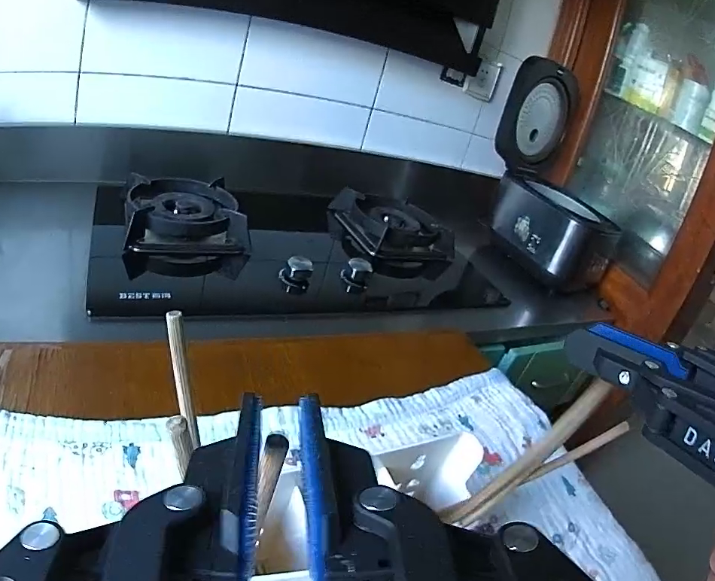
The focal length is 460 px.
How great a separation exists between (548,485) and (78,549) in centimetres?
53.5

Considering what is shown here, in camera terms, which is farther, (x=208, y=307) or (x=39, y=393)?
(x=208, y=307)

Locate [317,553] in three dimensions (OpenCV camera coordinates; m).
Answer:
(-0.005, 0.043, 0.067)

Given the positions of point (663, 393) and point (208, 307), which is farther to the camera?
point (208, 307)

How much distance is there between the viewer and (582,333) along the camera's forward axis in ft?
0.68

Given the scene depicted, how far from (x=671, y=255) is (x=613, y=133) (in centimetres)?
37.9

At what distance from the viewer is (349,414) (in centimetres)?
49.2

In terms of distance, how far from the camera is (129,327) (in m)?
0.52

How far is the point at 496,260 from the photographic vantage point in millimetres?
1070

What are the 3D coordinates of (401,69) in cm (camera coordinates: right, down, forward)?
(11.9, -52.0, 101.3)

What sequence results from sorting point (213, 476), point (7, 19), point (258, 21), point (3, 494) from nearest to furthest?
point (213, 476), point (3, 494), point (7, 19), point (258, 21)

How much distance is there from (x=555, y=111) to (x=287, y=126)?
2.286 ft

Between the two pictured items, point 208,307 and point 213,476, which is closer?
point 213,476

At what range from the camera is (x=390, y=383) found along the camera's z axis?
0.57 meters

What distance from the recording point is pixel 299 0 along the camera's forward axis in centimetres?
77.4

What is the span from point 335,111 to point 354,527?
1039 millimetres

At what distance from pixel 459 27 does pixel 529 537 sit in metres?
1.13

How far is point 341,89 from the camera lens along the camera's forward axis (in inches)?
38.69

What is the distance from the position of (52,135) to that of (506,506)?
0.97 meters

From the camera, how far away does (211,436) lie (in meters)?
0.41

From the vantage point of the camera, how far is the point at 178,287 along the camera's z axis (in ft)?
2.03

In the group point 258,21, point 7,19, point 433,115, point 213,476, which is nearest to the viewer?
point 213,476

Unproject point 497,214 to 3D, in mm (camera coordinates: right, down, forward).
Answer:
(341, -181, 1075)
